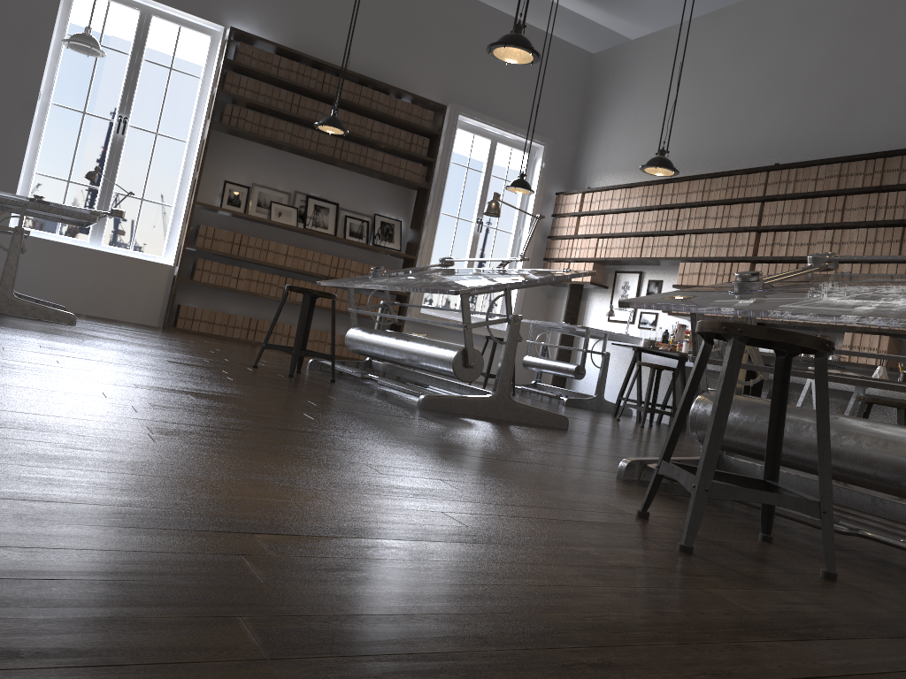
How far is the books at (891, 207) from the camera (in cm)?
591.7
